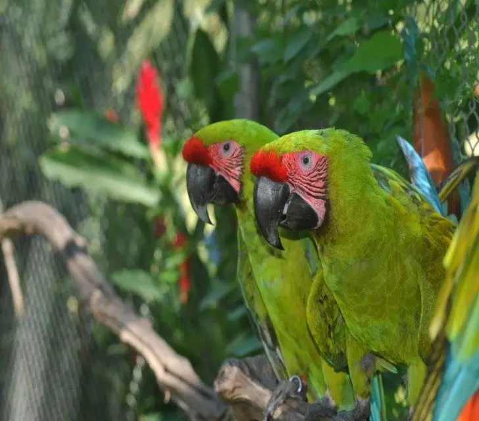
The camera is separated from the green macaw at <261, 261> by 114.4 cm.
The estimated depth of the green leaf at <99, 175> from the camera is 178.4 cm.
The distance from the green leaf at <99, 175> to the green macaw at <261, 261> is 70.8 cm.
